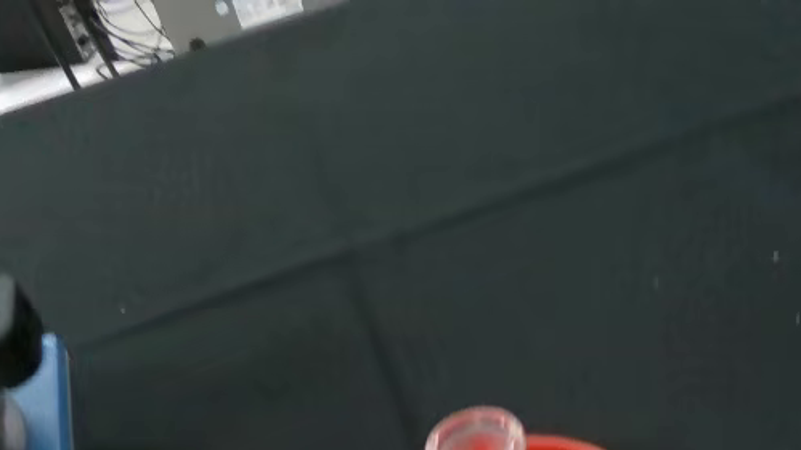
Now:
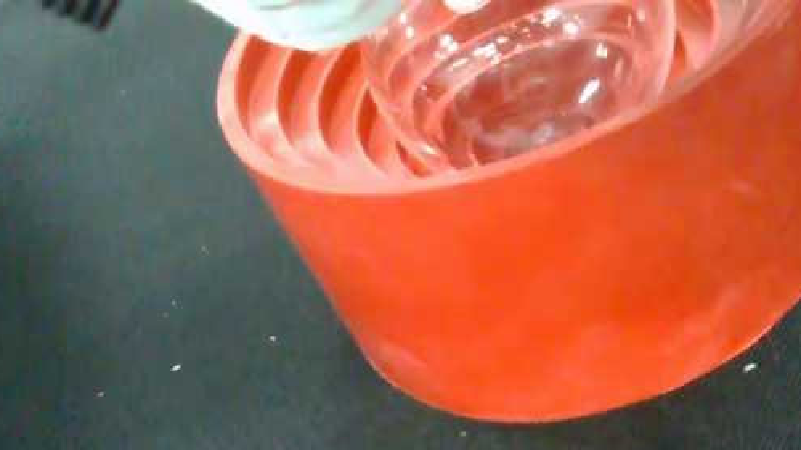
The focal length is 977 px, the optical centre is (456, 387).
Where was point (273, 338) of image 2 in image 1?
out of view
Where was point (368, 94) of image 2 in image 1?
out of view
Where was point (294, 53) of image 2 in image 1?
out of view
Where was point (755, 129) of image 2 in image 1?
out of view
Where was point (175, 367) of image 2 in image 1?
out of view
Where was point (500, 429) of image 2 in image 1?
out of view
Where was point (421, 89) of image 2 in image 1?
out of view
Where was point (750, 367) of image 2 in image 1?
out of view
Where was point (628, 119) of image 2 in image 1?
out of view
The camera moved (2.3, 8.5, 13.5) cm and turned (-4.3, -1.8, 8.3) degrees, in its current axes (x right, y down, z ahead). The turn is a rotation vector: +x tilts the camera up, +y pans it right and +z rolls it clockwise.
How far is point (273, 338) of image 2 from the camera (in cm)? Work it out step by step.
Same point in image 1: out of view, so can't triangulate
Depth: about 19.3 cm
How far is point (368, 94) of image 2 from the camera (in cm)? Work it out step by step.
Same point in image 1: out of view, so can't triangulate
Depth: about 17.1 cm
